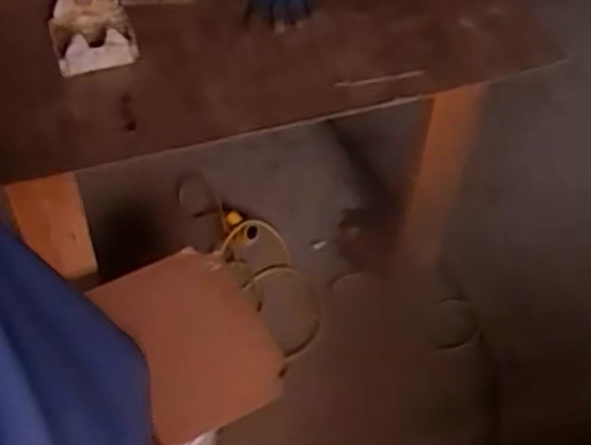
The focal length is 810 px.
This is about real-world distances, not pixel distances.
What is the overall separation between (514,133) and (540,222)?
24.0 centimetres

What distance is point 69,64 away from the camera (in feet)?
3.454

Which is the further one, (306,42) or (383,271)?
(383,271)

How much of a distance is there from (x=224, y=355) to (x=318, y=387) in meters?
0.368

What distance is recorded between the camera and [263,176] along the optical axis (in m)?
1.876

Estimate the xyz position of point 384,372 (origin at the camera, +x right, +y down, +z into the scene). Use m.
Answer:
(0.177, 0.297, 1.604)

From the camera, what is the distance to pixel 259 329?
4.212 ft

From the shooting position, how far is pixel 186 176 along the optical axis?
5.991ft

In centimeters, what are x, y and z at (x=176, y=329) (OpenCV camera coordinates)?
(-18.6, 16.7, 124.9)

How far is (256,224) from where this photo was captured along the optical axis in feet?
5.903

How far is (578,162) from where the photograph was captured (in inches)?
75.92

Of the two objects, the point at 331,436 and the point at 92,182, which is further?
the point at 92,182

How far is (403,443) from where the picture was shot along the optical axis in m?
1.502

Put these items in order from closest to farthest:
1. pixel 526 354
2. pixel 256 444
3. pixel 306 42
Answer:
pixel 306 42
pixel 256 444
pixel 526 354

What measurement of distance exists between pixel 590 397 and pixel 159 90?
1059mm

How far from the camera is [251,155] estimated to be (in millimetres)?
1888

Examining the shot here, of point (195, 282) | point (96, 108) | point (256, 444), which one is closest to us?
point (96, 108)

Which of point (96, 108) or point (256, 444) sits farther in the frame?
point (256, 444)

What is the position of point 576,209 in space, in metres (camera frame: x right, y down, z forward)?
(0.633, -0.028, 1.854)

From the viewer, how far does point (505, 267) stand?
69.92 inches

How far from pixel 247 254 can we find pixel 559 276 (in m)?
0.678

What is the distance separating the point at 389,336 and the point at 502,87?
0.704m

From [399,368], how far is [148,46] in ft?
2.802
